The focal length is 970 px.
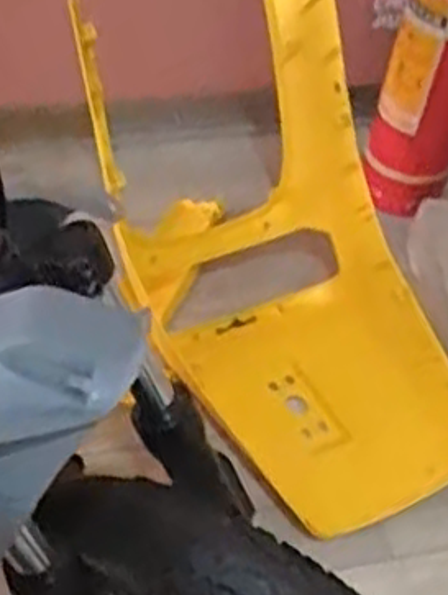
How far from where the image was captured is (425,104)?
1.355 metres

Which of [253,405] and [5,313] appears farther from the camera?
[253,405]

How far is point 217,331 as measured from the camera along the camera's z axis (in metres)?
1.224

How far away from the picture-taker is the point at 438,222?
1417 mm

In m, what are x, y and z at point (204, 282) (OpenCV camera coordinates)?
(-0.026, -0.018, 1.268)

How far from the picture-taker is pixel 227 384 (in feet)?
3.827

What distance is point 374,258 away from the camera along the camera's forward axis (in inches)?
47.46

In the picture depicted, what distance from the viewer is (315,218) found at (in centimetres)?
125.2

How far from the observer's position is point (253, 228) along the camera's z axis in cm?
127.4

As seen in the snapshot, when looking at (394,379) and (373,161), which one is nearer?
(394,379)

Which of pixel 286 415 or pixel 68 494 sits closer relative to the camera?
pixel 68 494

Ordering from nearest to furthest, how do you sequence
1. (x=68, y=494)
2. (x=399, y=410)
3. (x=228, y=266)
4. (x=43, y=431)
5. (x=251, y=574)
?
1. (x=43, y=431)
2. (x=251, y=574)
3. (x=68, y=494)
4. (x=399, y=410)
5. (x=228, y=266)

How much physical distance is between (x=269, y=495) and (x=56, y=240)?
0.548m

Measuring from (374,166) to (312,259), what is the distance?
0.838 feet

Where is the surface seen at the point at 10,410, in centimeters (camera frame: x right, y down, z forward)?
(-10.2, 5.4, 45.7)

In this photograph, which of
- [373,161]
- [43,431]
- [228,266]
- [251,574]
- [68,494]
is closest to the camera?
[43,431]

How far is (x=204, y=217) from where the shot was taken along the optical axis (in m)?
1.376

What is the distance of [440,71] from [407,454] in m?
0.524

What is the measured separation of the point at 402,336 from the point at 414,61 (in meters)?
0.399

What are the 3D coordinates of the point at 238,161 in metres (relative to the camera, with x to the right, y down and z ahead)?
(0.020, -0.193, 1.425)

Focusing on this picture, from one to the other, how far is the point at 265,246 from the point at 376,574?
1.496 ft

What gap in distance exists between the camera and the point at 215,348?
120.0 cm

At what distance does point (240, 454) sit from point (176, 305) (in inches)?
10.45
